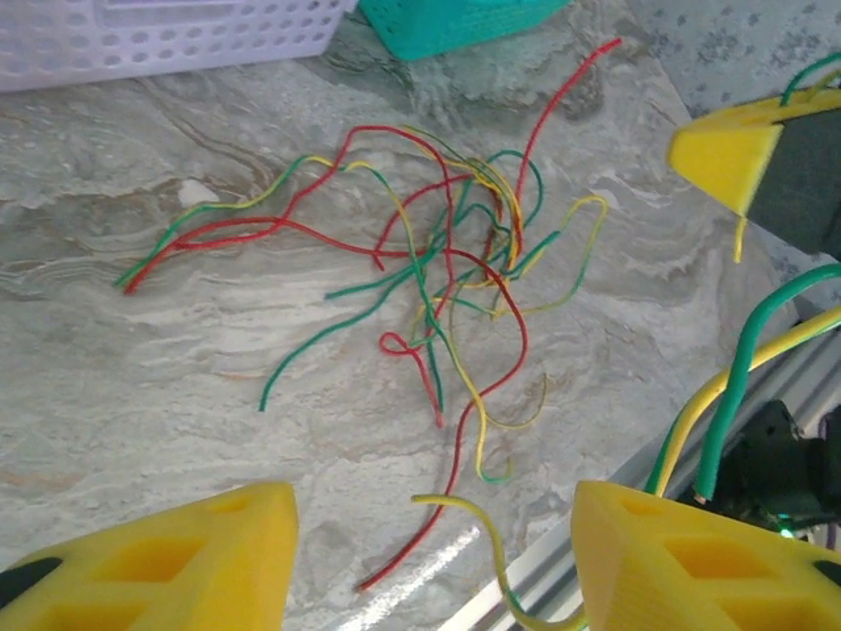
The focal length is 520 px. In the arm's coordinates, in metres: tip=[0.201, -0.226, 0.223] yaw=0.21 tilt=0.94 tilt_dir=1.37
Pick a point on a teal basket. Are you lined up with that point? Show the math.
Teal basket: pixel (415, 29)
Going straight down, the gripper lands at: (242, 521)
Gap right in the image ≈ 0.068 m
Gap up in the image ≈ 0.330 m
Image right, in the arm's axes = (cos(yaw), sin(yaw)) = (cos(0.21), sin(0.21)) = (0.978, 0.208)
Image up, in the arm's axes = (-sin(yaw), cos(yaw)) = (-0.208, 0.978)
Move = gap right · image right + gap up · image up = 0.068 · (0.978, 0.208) + 0.330 · (-0.208, 0.978) = (-0.002, 0.337) m
Target = tip + move = (0.201, -0.226) + (-0.002, 0.337) = (0.199, 0.111) m
Length of the move = √((-0.002)² + 0.337²) = 0.337 m
Lined up (within 0.02 m)? 0.337 ≥ 0.02, so no
